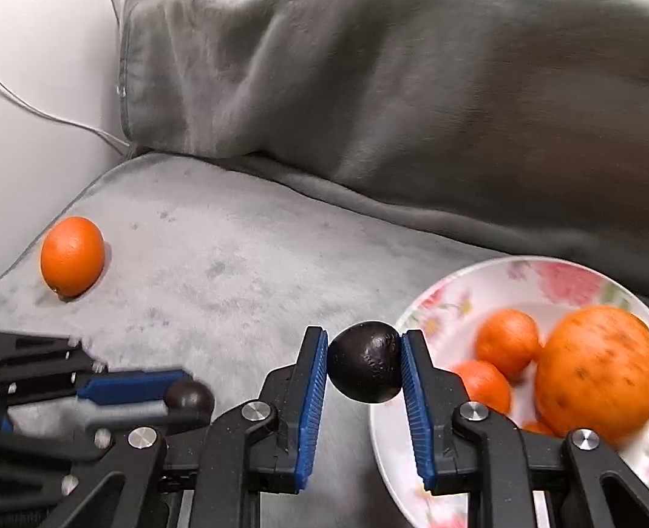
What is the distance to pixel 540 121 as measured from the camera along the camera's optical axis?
170mm

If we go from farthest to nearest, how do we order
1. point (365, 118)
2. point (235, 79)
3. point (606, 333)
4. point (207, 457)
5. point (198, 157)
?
1. point (198, 157)
2. point (235, 79)
3. point (365, 118)
4. point (606, 333)
5. point (207, 457)

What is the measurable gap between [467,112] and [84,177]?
0.465 metres

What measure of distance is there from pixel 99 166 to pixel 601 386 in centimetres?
55.5

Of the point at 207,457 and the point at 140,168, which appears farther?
the point at 140,168

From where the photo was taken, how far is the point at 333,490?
16.5 cm

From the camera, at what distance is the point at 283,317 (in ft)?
0.804

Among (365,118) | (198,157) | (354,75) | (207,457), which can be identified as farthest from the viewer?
(198,157)

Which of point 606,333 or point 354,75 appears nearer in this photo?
point 606,333

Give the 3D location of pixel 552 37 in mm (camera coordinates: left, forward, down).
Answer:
(-112, 135, -112)

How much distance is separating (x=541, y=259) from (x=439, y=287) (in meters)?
0.068

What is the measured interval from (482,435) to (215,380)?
187 mm

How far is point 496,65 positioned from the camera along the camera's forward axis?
162 mm

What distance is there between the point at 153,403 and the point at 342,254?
166 mm

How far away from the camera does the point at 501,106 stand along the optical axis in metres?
0.177

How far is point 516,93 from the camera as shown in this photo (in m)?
0.167

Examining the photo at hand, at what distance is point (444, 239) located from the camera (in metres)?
0.266

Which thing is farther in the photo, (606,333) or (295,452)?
(606,333)

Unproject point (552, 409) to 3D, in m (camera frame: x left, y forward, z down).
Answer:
(-0.100, 0.137, 0.068)

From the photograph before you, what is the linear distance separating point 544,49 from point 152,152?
0.438 meters

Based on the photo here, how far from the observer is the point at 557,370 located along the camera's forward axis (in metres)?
0.138

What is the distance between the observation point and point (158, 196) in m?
0.370

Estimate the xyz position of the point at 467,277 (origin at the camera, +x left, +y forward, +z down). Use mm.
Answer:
(-82, 204, 9)
